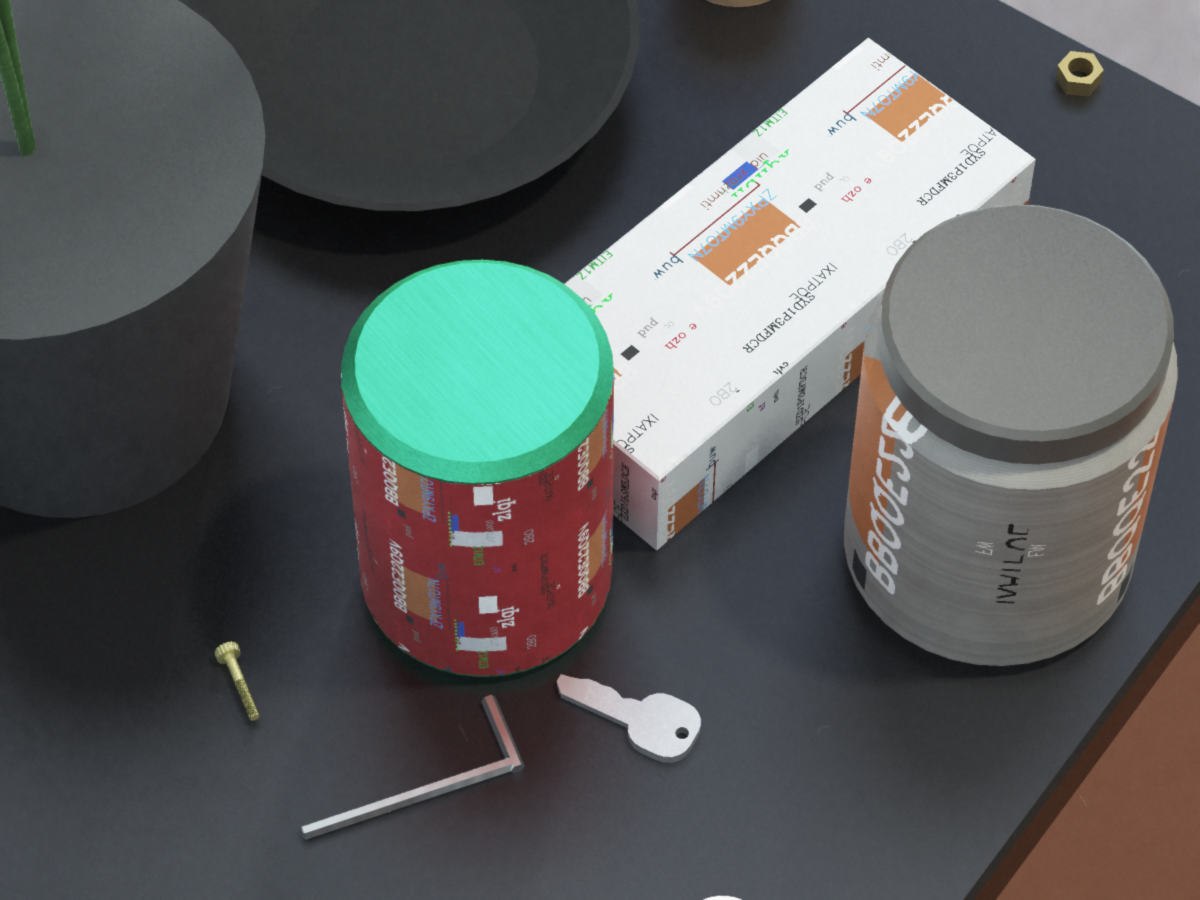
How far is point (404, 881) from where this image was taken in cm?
100.2

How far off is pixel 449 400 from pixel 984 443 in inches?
5.63

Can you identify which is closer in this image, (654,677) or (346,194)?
(654,677)

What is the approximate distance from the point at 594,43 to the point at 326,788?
0.274 metres

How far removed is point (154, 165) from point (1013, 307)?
0.240m

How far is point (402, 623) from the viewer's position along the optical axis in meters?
1.025

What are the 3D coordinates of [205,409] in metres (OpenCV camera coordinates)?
(-0.116, -0.012, 1.055)

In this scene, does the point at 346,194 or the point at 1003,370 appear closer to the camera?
the point at 1003,370

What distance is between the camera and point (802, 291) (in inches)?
42.04

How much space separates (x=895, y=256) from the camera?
3.528ft

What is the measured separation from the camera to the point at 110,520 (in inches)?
42.06

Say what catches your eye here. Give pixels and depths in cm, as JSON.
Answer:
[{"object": "nut", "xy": [1082, 65], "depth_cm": 116.4}, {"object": "can", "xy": [481, 465], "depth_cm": 94.9}]

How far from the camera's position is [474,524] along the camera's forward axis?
96.6cm

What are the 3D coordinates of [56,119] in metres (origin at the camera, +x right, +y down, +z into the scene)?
(-0.152, -0.092, 1.001)

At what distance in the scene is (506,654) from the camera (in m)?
1.024

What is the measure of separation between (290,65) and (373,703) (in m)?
0.238

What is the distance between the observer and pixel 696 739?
1.027m

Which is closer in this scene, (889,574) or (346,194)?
(889,574)
